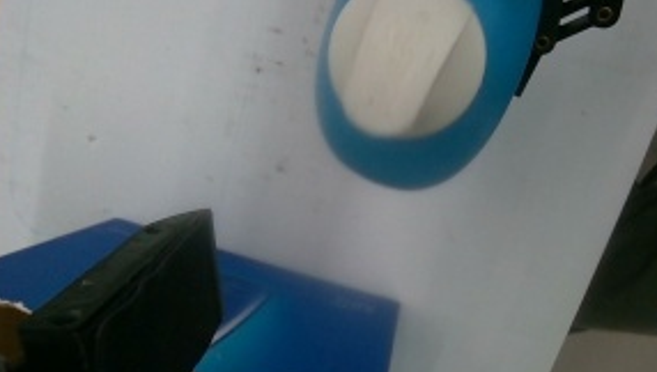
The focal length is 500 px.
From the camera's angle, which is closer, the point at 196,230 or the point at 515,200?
the point at 196,230

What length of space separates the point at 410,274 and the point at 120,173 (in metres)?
0.248

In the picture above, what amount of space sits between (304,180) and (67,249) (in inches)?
6.61

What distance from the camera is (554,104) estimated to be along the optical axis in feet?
1.140

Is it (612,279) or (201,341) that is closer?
(201,341)

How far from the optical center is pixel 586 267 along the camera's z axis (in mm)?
364

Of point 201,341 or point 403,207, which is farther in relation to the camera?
point 403,207

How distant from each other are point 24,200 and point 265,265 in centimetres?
21.3

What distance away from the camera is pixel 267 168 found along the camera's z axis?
40.0cm

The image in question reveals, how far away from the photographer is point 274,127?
1.290 ft

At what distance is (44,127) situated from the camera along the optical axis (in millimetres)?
432

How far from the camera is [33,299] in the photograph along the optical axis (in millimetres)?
286

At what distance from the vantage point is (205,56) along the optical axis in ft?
1.292

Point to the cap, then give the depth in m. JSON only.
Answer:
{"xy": [407, 51], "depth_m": 0.098}

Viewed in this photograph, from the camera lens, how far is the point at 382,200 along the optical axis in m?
0.386

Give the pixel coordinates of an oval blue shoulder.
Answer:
[442, 141]

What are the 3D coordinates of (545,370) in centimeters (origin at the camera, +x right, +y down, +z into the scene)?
(17.7, 15.1, 38.5)

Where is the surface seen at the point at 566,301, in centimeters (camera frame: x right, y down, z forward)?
(18.8, 9.2, 37.2)

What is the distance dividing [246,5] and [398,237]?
20.8 centimetres
